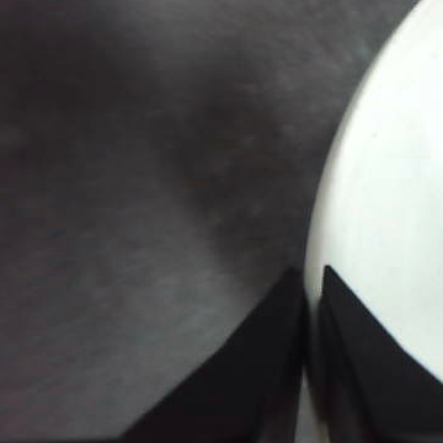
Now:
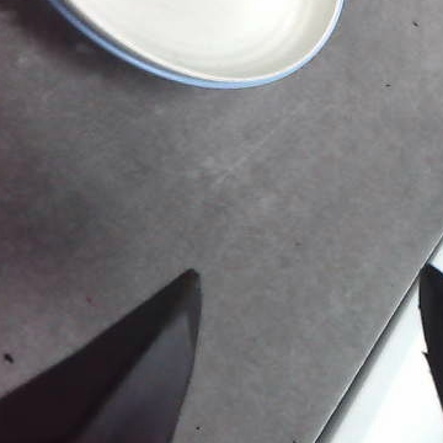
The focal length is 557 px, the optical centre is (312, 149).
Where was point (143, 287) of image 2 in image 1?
out of view
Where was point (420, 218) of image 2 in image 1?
out of view
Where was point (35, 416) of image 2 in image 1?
on the gripper
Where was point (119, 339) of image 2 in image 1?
on the gripper
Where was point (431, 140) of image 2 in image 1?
out of view
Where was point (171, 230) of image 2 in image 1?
out of view
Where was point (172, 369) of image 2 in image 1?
on the gripper
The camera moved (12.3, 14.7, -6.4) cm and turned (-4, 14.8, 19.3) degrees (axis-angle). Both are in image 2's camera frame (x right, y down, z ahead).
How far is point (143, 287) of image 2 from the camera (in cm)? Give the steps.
In image 1: out of view, so can't triangulate
Depth by eye ~ 30.5 cm
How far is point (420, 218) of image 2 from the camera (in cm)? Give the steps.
In image 1: out of view, so can't triangulate
Depth by eye ~ 41.5 cm
